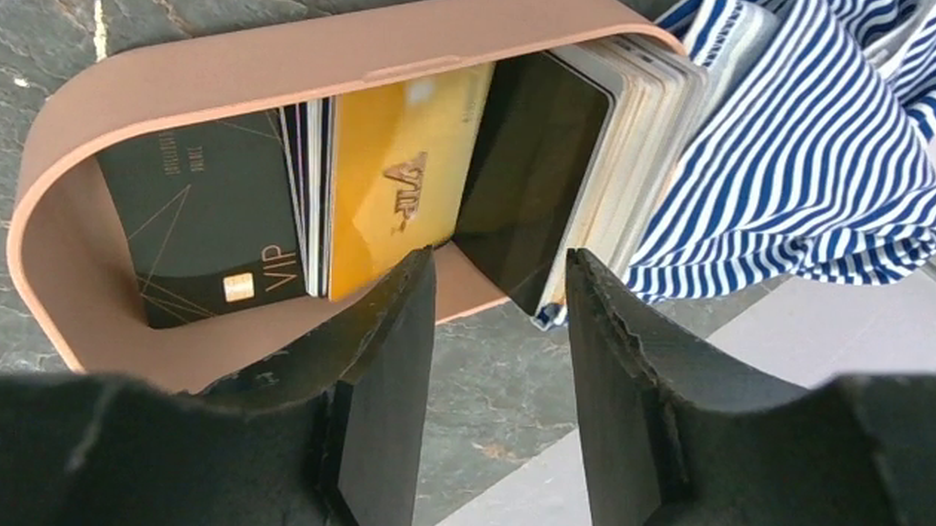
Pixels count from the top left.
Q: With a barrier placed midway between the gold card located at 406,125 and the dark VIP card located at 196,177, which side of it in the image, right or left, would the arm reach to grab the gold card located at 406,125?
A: Right.
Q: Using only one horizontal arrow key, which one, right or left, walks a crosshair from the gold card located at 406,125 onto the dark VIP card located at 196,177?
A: Left.
